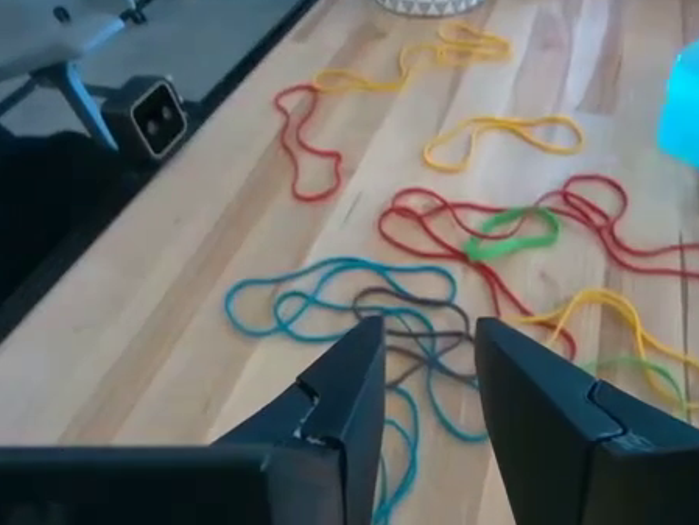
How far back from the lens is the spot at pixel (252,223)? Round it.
Approximately 34 cm.
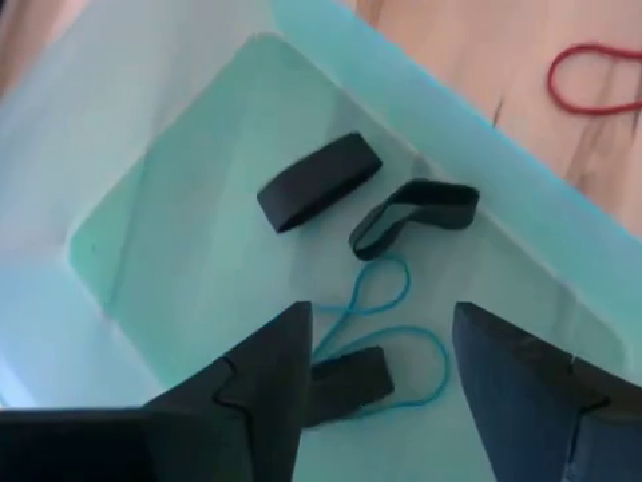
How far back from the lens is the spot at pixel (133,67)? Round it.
Approximately 20 cm.
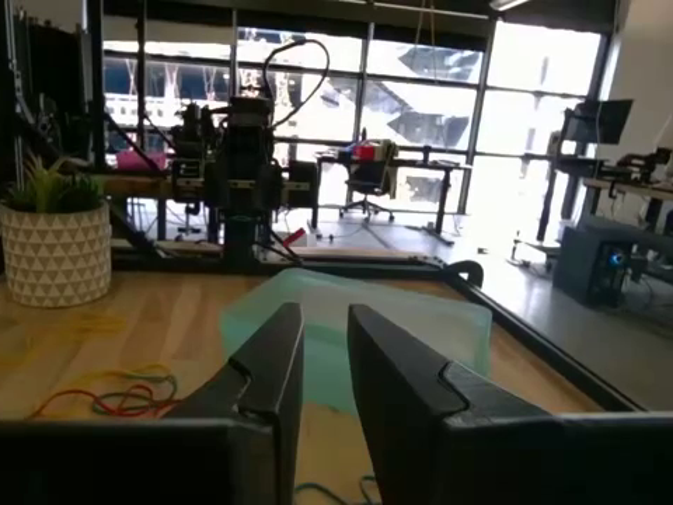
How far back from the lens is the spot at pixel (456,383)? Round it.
Approximately 7 cm.
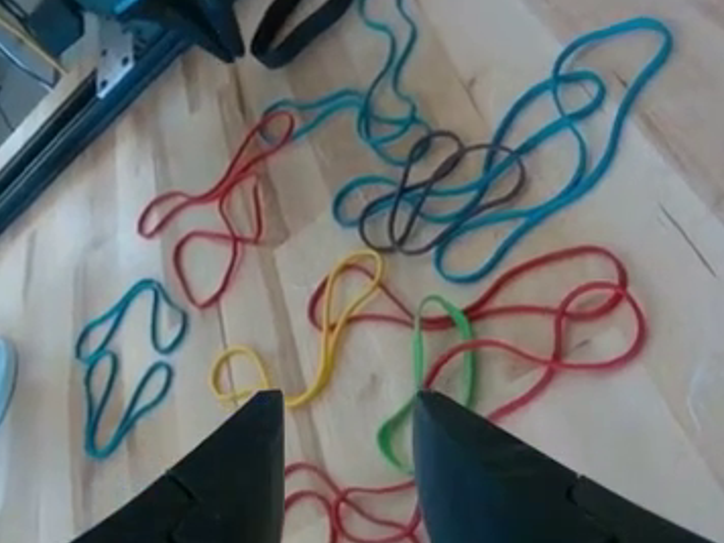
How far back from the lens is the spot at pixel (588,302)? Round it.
Approximately 25 cm.
